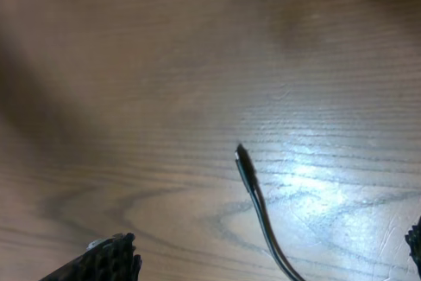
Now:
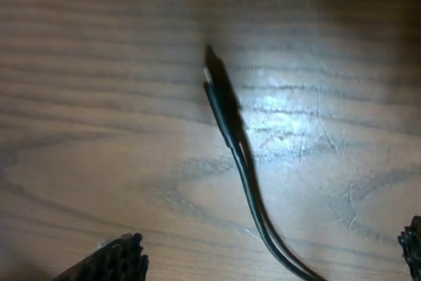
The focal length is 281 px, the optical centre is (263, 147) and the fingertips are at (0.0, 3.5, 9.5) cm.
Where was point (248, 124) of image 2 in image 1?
[260, 180]
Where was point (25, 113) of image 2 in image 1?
[143, 177]
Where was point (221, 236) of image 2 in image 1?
[247, 256]
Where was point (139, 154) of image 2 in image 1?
[200, 199]
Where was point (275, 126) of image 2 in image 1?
[274, 181]
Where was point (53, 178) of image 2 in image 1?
[149, 216]
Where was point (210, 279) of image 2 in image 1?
out of view
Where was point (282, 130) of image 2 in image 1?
[278, 184]
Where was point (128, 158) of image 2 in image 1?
[193, 202]
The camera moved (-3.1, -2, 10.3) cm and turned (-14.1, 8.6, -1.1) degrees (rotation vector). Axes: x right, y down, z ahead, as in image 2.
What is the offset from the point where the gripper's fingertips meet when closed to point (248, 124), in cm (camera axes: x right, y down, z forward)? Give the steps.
In image 1: (260, 180)
Lens distortion: small
With the camera's turn undone = (260, 180) rotated by (14.1, -8.6, 1.1) degrees = (217, 110)
Disparity in x = 217 - 248 = -31 px
Pixels from centre = 217 - 263 = -46 px
Depth = (focal length · move right - pixels from centre · move ahead) / disparity = (281 · (-3.1) - (-46) · 10.3) / (-31) = (-871.1 - (-473.8)) / (-31) = -397.3 / (-31) = 12.8 cm
Right of the camera = (x - centre x) · depth / focal length = (248 - 263) · 12.8 / 281 = -0.7 cm
Down from the camera = (y - centre y) · depth / focal length = (124 - 147) · 12.8 / 281 = -1.0 cm
From the fingertips = (right, down, depth) - fingertips = (-0.7, -1.0, 12.8) - (0.0, 3.5, 9.5) = (-0.7, -4.5, 3.3) cm
If I closed now, would that point be between the fingertips? no
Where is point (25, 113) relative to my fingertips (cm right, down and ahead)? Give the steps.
In image 1: (143, 177)
Lens distortion: small
With the camera's turn undone = (143, 177) rotated by (14.1, -8.6, 1.1) degrees = (88, 104)
Disparity in x = 88 - 25 = 63 px
Pixels from centre = 88 - 263 = -175 px
Depth = (focal length · move right - pixels from centre · move ahead) / disparity = (281 · (-3.1) - (-175) · 10.3) / 63 = (-871.1 - (-1802.5)) / 63 = 931.4 / 63 = 14.8 cm
Right of the camera ≈ -12.7 cm
Down from the camera ≈ -1.8 cm
From the fingertips = (right, down, depth) - fingertips = (-12.7, -1.8, 14.8) - (0.0, 3.5, 9.5) = (-12.7, -5.3, 5.3) cm
If I closed now, would that point be between the fingertips? no
